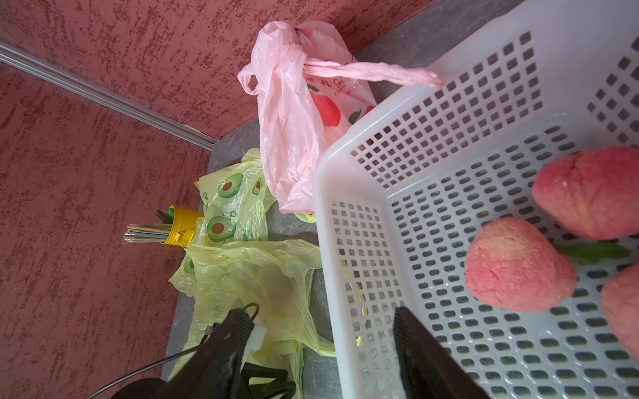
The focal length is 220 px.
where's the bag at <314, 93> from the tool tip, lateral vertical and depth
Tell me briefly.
Go 0.2 in left, 2.8 in up and 7.8 in forward.
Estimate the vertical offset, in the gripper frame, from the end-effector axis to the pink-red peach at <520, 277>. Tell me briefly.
Go 1.2 in down.
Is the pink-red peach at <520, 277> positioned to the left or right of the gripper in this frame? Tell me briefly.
Hmm, right.
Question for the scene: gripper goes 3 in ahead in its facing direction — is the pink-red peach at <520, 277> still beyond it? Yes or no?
no
